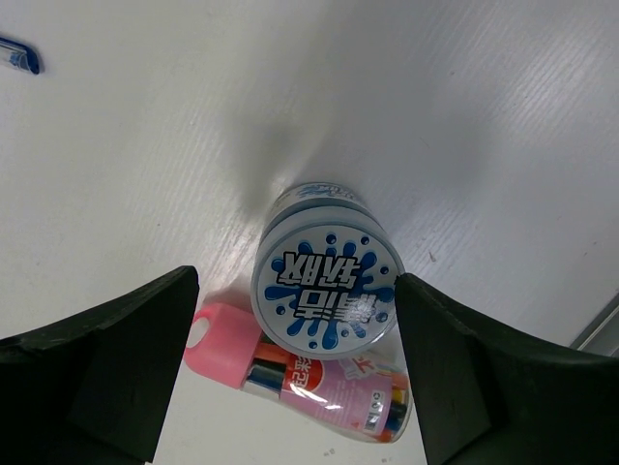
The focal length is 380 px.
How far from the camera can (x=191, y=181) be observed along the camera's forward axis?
8.39 inches

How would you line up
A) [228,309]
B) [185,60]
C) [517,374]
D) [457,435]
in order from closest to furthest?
[517,374] → [457,435] → [185,60] → [228,309]

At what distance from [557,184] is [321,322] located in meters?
0.153

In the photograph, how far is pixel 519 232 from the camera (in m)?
0.215

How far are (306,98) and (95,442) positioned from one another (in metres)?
0.169

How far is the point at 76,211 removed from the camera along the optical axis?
0.221m

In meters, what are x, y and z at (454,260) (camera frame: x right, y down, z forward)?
(0.085, 0.014, 0.222)

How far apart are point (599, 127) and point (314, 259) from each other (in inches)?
6.64

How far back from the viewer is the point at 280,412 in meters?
0.264

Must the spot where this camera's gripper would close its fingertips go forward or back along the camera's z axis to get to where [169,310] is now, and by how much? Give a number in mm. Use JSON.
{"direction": "back", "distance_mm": 27}

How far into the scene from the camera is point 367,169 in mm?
207

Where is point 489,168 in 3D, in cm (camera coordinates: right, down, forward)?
(9.8, -3.7, 20.4)

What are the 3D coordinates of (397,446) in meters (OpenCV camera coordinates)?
(0.063, 0.150, 0.270)

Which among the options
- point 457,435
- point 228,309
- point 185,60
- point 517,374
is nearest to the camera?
point 517,374

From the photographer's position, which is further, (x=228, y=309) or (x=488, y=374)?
(x=228, y=309)

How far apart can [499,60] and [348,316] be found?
0.147m

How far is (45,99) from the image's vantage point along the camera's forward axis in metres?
0.202

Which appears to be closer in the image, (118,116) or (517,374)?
(517,374)

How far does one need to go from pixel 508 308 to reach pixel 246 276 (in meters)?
0.161

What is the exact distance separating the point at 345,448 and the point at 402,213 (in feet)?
0.580

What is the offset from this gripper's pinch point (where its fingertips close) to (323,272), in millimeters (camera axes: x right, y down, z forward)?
(12, -2, 2)

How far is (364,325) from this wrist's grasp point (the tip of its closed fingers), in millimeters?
37

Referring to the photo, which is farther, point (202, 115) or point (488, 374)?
point (202, 115)

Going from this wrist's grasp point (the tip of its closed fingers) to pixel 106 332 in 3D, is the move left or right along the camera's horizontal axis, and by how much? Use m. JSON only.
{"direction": "left", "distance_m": 0.040}

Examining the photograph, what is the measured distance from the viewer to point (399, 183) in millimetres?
209

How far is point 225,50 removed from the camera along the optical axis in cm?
19.1

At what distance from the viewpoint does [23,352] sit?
0.219 ft
